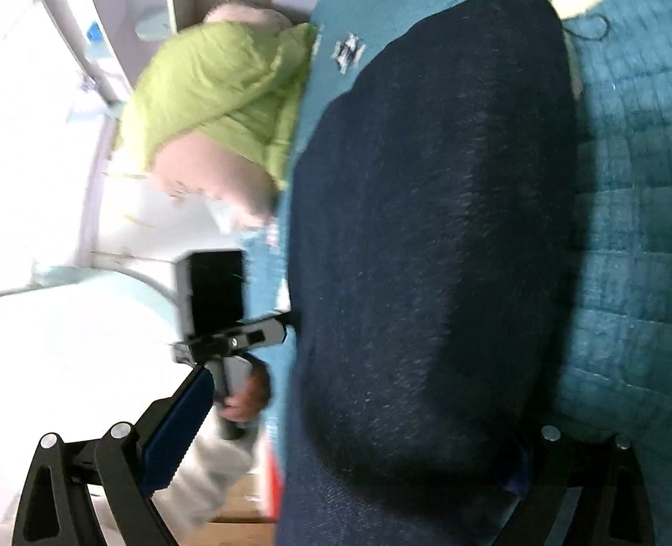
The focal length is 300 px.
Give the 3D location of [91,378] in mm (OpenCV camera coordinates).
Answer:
(-1279, 536, 1097)

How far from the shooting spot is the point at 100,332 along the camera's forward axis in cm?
113.1

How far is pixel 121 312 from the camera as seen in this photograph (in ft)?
3.836

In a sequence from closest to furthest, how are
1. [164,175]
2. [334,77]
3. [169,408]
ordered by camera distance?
[169,408] < [334,77] < [164,175]

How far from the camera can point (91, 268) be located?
44.37 inches

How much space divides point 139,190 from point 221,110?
96.7cm

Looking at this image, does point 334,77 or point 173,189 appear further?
point 173,189

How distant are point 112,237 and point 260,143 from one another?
3.623 feet

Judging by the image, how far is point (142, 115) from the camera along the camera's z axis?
1.838 ft

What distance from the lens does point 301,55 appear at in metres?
0.518

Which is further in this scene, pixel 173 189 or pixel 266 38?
pixel 173 189

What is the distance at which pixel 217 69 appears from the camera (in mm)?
455

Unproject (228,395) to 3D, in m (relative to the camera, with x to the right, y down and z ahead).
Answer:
(-0.090, 0.101, 0.224)

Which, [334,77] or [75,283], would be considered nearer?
[334,77]

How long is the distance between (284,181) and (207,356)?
48.5 cm

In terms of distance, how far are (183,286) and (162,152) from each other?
54.9cm

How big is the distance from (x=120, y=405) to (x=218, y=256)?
60.95 inches

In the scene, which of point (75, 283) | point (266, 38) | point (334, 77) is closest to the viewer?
point (334, 77)

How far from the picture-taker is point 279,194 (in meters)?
0.694

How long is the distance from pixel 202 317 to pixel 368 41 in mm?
309

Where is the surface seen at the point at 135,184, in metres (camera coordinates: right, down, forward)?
(-0.953, -0.437, 1.148)

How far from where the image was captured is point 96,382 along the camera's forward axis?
1105 millimetres

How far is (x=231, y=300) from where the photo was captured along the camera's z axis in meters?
0.234
